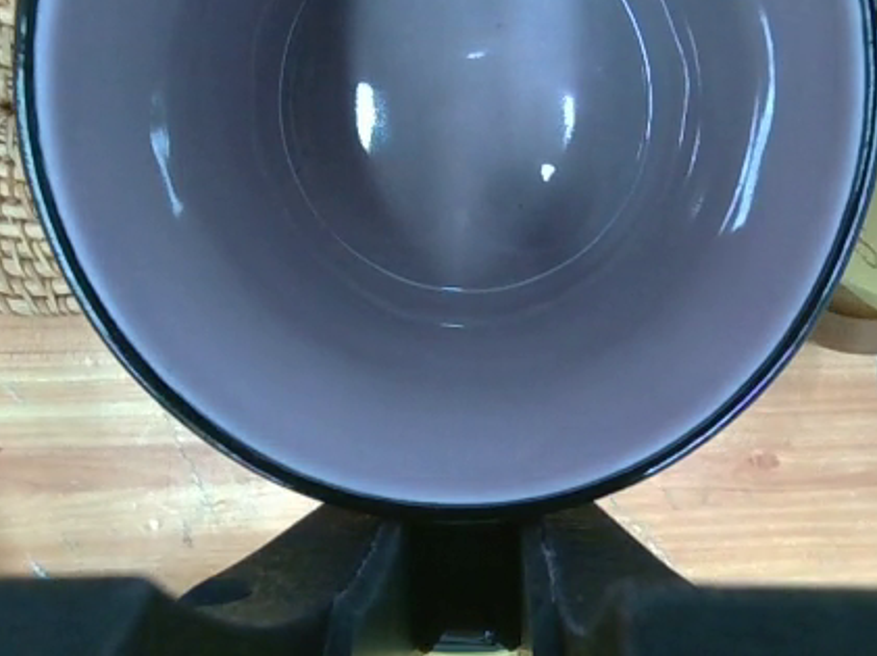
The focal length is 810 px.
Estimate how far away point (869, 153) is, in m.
0.088
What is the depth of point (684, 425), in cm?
8.9
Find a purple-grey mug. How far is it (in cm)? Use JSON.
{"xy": [455, 161], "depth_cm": 13.1}
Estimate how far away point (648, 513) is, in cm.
24.4
